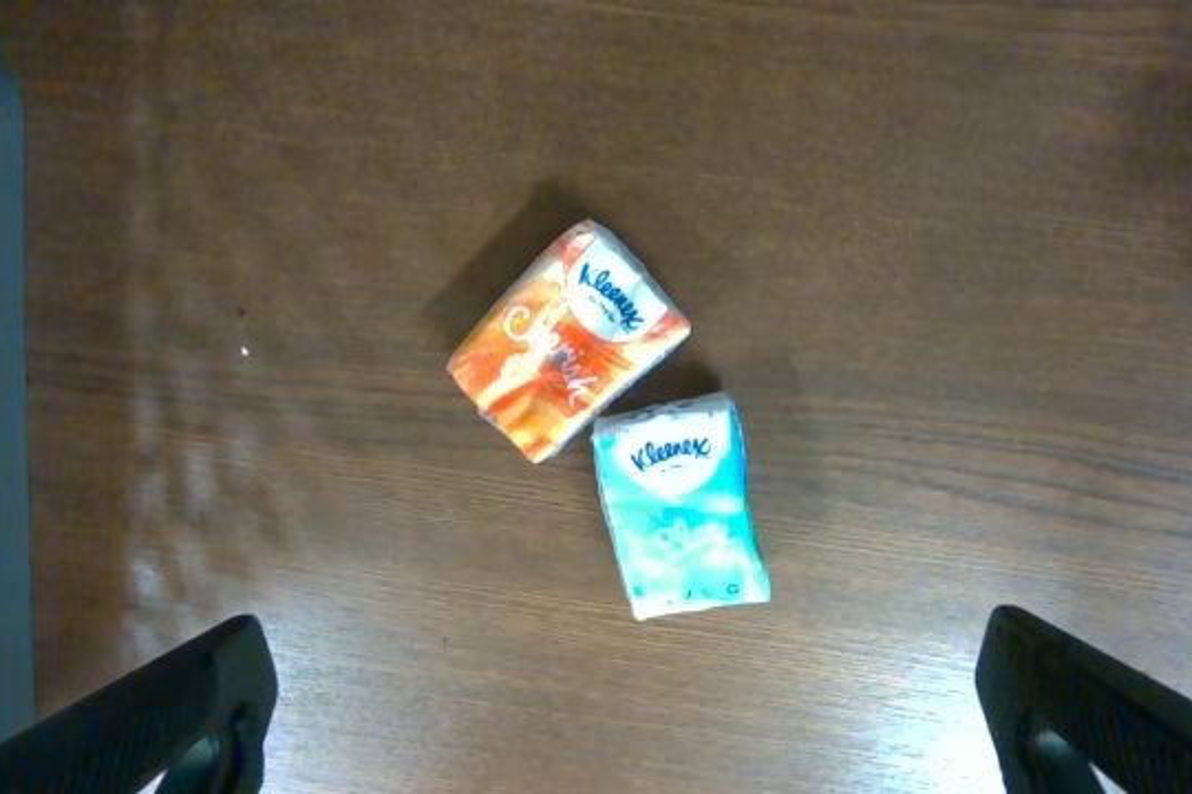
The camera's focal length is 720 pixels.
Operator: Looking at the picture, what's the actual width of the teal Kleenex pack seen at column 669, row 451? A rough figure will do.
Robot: About 2 in.
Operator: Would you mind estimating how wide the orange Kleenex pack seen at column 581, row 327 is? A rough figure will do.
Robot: About 2 in.
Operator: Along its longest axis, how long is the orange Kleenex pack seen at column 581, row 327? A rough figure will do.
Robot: About 3 in.
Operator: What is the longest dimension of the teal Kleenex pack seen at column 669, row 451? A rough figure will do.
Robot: About 3 in.
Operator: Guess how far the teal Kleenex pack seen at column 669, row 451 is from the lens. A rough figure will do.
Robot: About 10 in.
